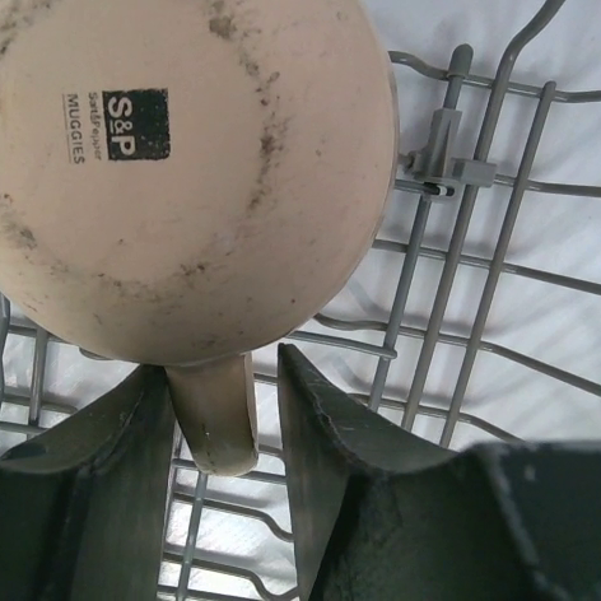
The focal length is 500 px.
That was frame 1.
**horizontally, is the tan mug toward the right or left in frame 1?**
left

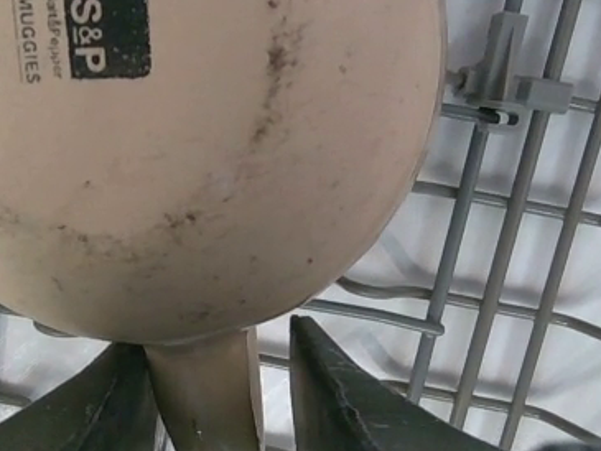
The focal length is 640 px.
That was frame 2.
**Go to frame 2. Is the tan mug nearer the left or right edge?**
left

